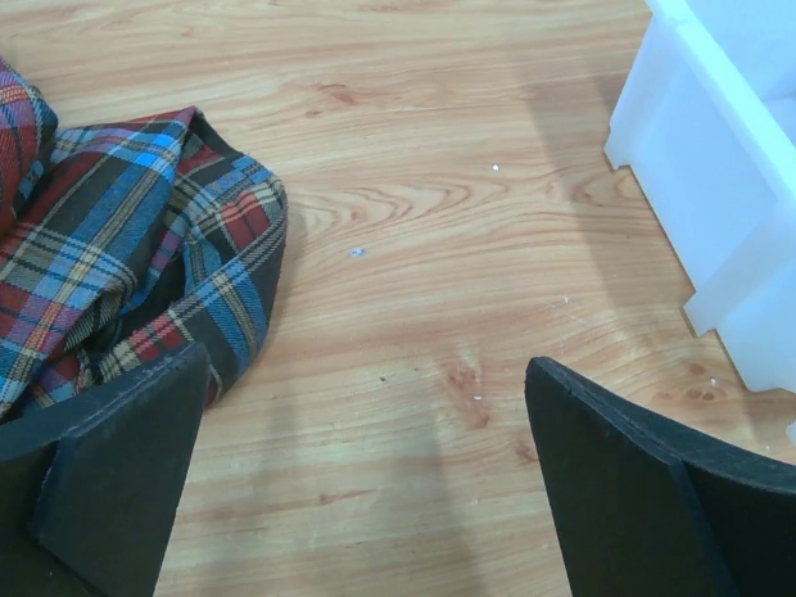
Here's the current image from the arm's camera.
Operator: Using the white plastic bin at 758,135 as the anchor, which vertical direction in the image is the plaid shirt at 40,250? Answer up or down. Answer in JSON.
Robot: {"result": "down"}
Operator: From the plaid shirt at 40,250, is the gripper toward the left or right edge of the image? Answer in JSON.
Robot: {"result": "right"}
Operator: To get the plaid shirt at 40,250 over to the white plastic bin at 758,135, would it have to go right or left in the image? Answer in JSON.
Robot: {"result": "right"}
